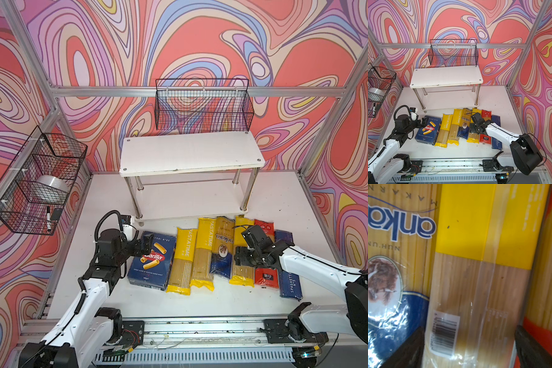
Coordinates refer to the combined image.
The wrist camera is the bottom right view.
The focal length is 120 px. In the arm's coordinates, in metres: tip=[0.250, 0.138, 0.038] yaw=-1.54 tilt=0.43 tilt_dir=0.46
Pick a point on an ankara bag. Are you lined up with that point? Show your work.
Ankara bag: pixel (385, 234)
Going straight down, the gripper lands at: (466, 329)
Offset right in the image ≈ -0.069 m
Offset up in the image ≈ 0.075 m
Image right, in the arm's axes = (cos(yaw), sin(yaw)) = (cos(-1.54), sin(-1.54)) = (0.031, -1.000)
Image up, in the arm's axes = (-sin(yaw), cos(yaw)) = (1.000, 0.031)
Move = offset right × image right + offset up × image up = -0.069 × (0.031, -1.000) + 0.075 × (1.000, 0.031) = (0.073, 0.071) m
New position = tip + move = (0.250, 0.138) + (0.073, 0.071) = (0.323, 0.209) m
Distance to move = √(0.073² + 0.071²) = 0.102 m
Lined up (within 0.02 m)? 0.102 ≥ 0.02, so no
